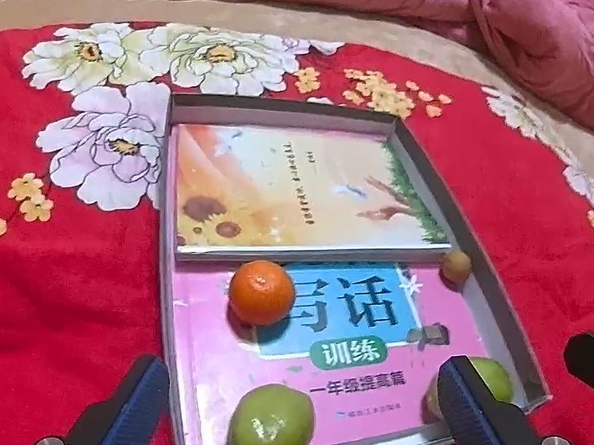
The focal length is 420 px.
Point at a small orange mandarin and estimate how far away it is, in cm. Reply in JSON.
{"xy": [260, 292], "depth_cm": 23.6}
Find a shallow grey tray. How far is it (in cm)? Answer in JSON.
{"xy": [501, 320], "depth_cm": 28.2}
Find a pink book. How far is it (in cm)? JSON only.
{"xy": [351, 368], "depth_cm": 24.9}
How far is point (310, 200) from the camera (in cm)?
32.2
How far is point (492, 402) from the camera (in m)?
0.090
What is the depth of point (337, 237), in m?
0.299
